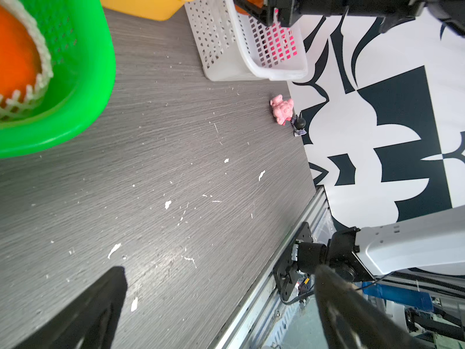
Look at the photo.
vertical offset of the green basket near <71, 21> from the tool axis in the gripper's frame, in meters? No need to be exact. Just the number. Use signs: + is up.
0.11
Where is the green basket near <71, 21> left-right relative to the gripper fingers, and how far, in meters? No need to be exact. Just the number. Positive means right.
-0.10
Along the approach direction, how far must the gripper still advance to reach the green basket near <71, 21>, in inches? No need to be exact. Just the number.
4
